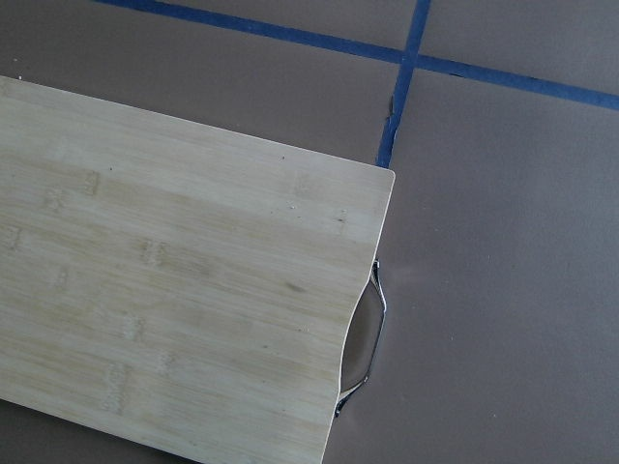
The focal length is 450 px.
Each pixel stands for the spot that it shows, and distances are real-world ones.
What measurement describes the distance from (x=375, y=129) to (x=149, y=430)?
0.284 meters

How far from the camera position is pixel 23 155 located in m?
0.350

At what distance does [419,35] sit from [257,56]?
0.124m

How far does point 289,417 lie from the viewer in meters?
0.328

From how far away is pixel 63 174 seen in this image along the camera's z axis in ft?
1.137

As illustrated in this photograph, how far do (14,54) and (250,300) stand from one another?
0.918 ft

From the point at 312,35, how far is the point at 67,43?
7.83 inches

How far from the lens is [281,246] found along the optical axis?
1.087ft

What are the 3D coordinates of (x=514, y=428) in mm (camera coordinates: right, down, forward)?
(148, 145, 326)

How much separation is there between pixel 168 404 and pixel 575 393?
0.981 feet

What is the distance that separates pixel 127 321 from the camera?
33.9cm

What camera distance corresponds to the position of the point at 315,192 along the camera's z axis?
33.1 cm

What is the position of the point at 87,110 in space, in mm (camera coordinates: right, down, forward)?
(-174, -93, 348)

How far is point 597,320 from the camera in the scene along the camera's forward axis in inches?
12.74

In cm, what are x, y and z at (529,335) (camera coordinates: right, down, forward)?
(16.0, 7.7, 32.7)

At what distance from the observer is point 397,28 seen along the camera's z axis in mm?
339

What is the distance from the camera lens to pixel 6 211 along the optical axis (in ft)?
1.146

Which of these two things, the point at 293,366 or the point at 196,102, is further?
the point at 196,102

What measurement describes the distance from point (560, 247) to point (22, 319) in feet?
1.348
